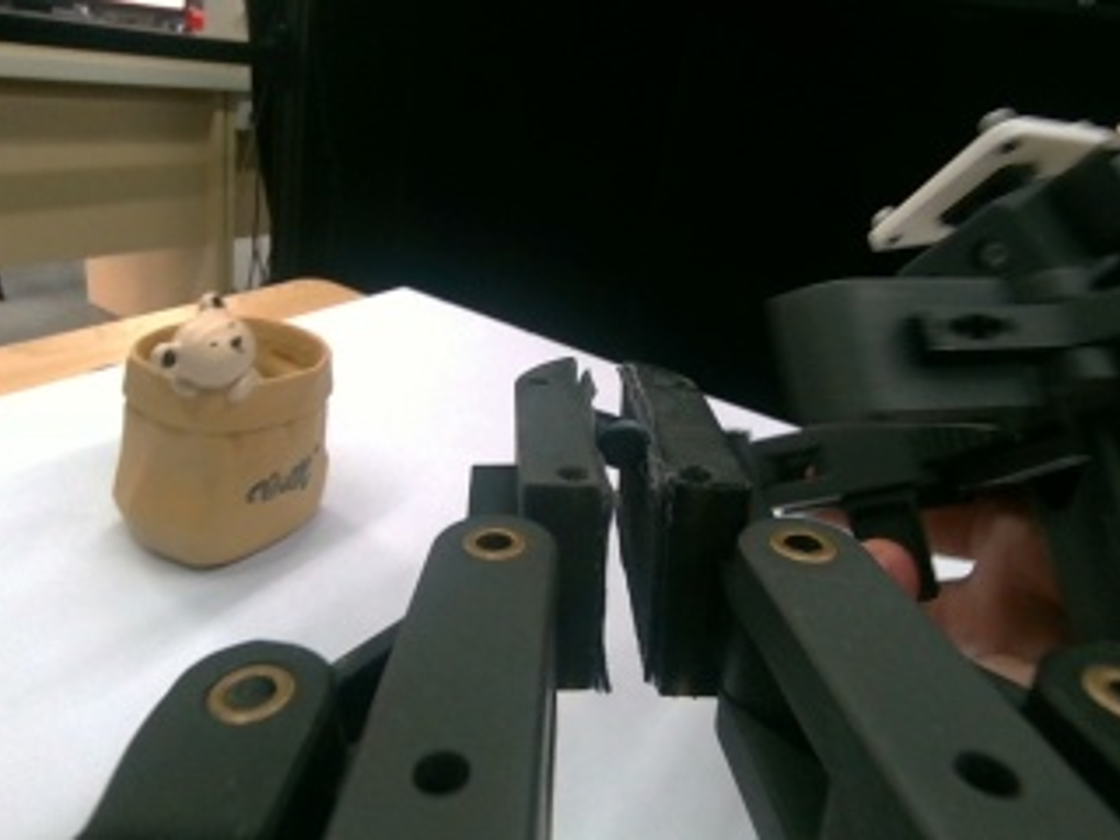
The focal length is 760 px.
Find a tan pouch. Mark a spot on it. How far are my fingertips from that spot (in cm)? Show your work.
Where the fingertips would meet: pixel (593, 463), depth: about 11.2 cm
Tan pouch: pixel (222, 463), depth: about 27.7 cm
Ahead = object depth - fingertip depth = 27.7 - 11.2 = 16.5 cm
Right of the fingertips: about -12.0 cm
Down from the fingertips: about 1.0 cm
Straight-line distance = sqrt(ahead^2 + right^2 + down^2) = sqrt(16.5^2 + (-12.0)^2 + 1.0^2) = 20.4 cm
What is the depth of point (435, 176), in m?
1.208
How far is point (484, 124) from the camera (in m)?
1.120
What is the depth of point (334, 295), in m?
0.640
